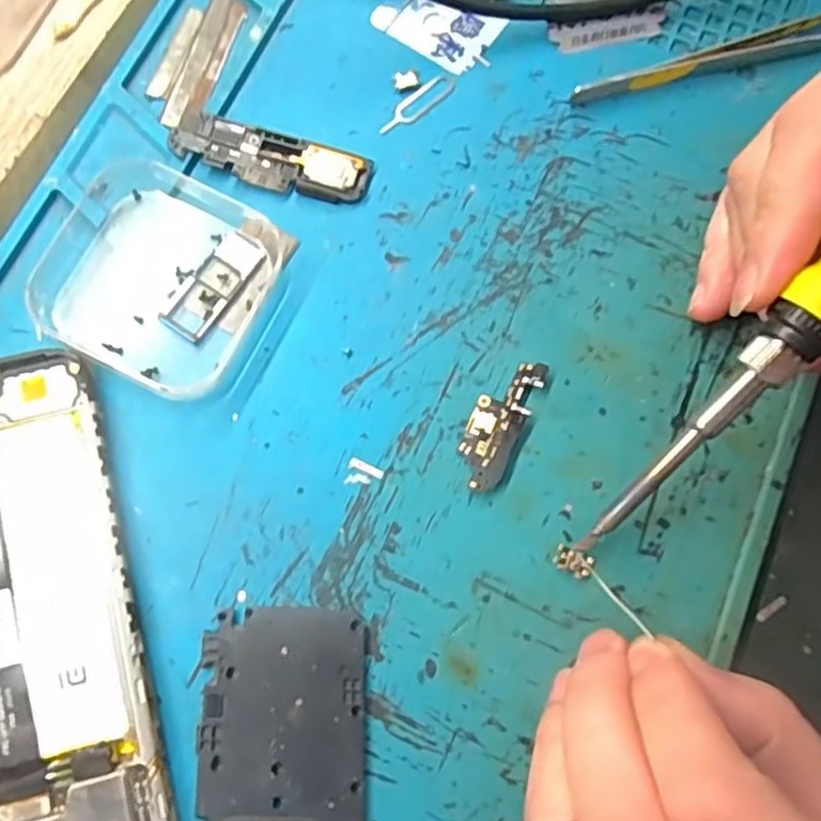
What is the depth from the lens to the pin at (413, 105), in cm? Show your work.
Edges: (379, 134), (451, 78)
Real size across the view ≈ 3.1 cm
Size in pixels = √((451 - 379)² + (134 - 78)²) = 91 px
Focal length ≈ 710 px
Distance from the camera = focal length × real size / size in pixels = 710 × 3.1 / 91 = 24.2 cm
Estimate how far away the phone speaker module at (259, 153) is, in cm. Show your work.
Edges: (169, 134), (368, 186)
Real size across the view ≈ 6.8 cm
Size in pixels = √((368 - 169)² + (186 - 134)²) = 206 px
Distance from the camera = focal length × real size / size in pixels = 710 × 6.8 / 206 = 23.4 cm
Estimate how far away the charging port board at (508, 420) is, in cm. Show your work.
Edges: (530, 363), (472, 492)
Real size across the view ≈ 4.3 cm
Size in pixels = √((530 - 472)² + (492 - 363)²) = 141 px
Distance from the camera = focal length × real size / size in pixels = 710 × 4.3 / 141 = 21.7 cm
